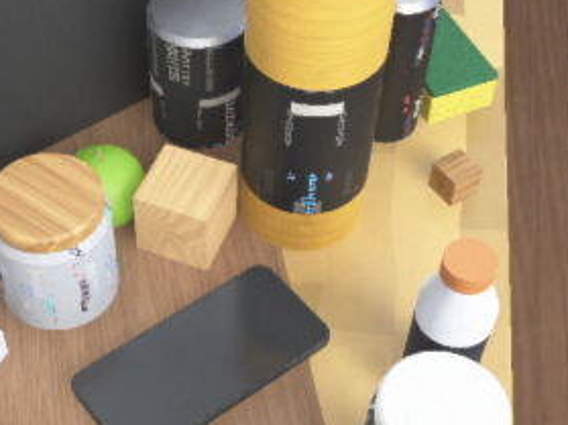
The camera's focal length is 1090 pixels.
[request] Checking: how far is the jar at [51, 240] from the bottle at [316, 33]? Round it.
[reply] About 0.20 m
[request] Of the spot at pixel [249, 381] and the spot at pixel [202, 139], which one is farther from the camera?
[reply] The spot at pixel [202, 139]
[request] How far does the camera sit from the bottle at [316, 33]? Round it.
[reply] About 0.62 m
[request] How distant is the spot at pixel [208, 47] from the spot at pixel [15, 249]? Round it.
[reply] About 0.20 m
[request] What is the distance between the camera and the jar at [51, 240]? Round it.
[reply] About 0.65 m
[request] Compare the depth of the spot at pixel [312, 31] and the spot at pixel [208, 47]; which is closer to the camera?
[reply] The spot at pixel [312, 31]
